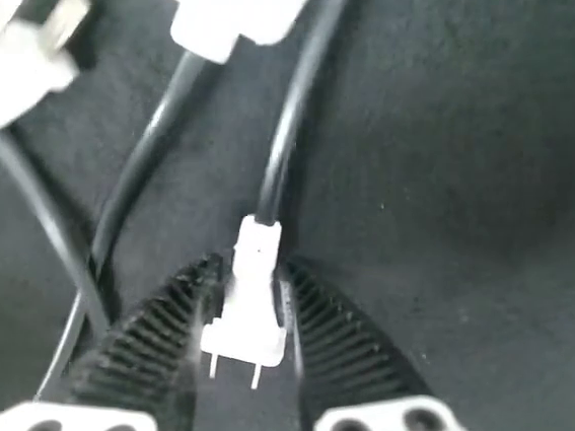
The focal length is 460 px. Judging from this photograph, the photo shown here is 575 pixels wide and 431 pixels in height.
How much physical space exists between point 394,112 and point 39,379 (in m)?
0.143

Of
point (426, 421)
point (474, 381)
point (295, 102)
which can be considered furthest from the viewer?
point (474, 381)

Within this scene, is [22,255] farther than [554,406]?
No

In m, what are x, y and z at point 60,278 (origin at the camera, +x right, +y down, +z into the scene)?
(-0.067, 0.018, 0.134)

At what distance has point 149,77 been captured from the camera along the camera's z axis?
4.12 inches

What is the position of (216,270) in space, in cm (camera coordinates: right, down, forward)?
(-1.8, 1.4, 11.9)

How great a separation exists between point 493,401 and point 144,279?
0.118 metres

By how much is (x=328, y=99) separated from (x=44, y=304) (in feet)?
0.342

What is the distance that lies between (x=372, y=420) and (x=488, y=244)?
0.067 metres

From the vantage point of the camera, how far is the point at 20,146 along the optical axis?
114 mm

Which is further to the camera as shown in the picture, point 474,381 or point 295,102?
point 474,381

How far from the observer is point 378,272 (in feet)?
0.426

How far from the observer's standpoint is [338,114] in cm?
10.8

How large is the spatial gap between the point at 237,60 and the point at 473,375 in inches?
4.67

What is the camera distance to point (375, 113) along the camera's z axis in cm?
10.8

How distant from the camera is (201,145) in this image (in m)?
0.112

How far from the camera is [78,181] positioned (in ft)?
0.387

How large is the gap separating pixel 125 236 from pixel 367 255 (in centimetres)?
6.7

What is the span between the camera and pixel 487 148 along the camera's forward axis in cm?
11.1

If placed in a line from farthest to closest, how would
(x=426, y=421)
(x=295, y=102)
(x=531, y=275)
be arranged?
(x=531, y=275) > (x=295, y=102) > (x=426, y=421)

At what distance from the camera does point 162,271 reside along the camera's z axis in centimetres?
13.2

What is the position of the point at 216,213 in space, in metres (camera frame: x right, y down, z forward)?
(-0.019, -0.001, 0.122)

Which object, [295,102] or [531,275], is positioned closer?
[295,102]
